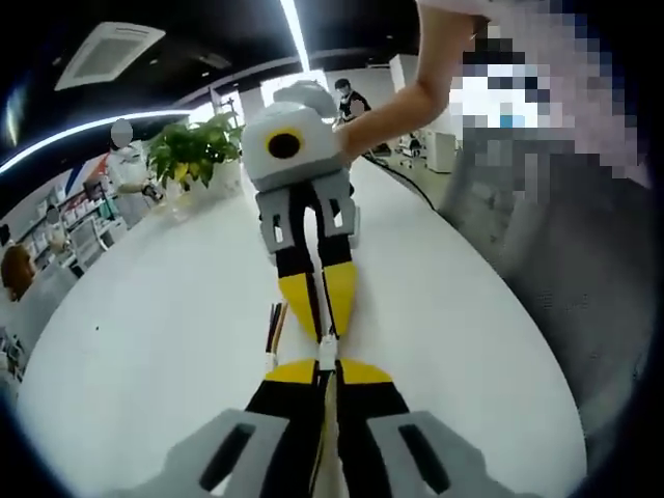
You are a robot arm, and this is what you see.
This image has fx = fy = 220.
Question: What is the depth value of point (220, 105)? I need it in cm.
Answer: About 155.0 cm.

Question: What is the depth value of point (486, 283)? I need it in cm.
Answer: About 17.8 cm.

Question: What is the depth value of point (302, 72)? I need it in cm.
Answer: About 372.2 cm.

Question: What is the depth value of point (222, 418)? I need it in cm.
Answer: About 4.7 cm.

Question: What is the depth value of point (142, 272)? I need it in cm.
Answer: About 33.6 cm.

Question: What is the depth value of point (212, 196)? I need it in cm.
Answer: About 61.8 cm.

